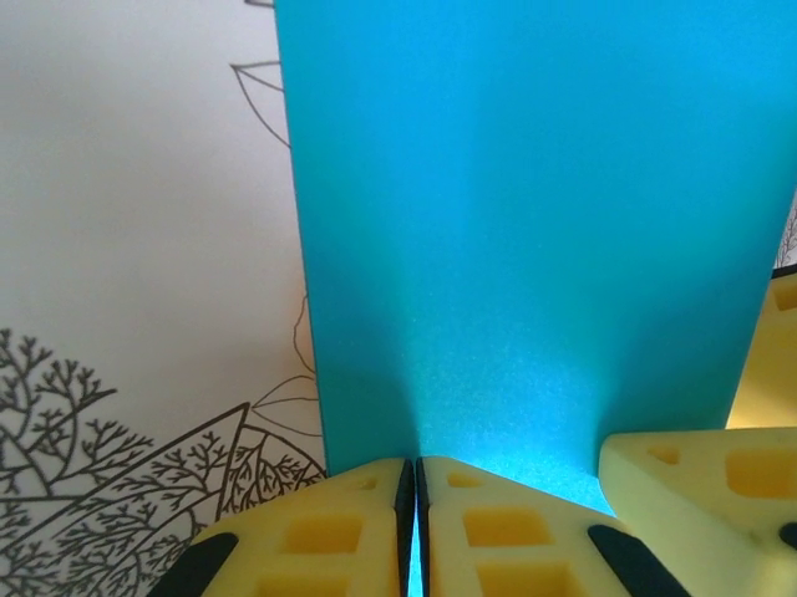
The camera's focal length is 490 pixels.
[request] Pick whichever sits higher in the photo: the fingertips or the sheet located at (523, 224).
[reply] The sheet located at (523, 224) is higher in the photo.
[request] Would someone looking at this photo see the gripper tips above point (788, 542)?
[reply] Yes.
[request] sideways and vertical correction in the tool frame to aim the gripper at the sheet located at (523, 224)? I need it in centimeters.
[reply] It's 1.8 centimeters right and 4.8 centimeters up in the gripper's frame.
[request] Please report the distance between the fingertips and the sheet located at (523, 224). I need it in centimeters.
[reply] It measures 5.2 centimeters.
